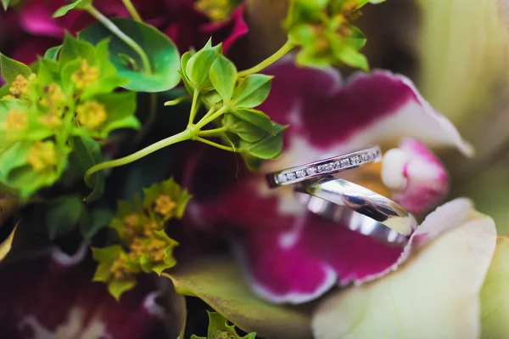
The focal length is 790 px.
Question: Sanity check: how long is the silver metal ring at (357, 209) really? Reply in plain English.
Answer: Somewhere around 2.2 centimeters.

Question: Determine the length of the magenta petal at (353, 110). Reply in plain English.
Answer: That's around 3.8 centimeters.

Question: Would a 10 centimeters slot accommodate the orchid flower at (310, 137) widthwise?
Answer: Yes.

Question: What depth does the camera see the magenta petal at (353, 110) at? Reply in plain English.
Answer: I'd estimate 14.7 centimeters.

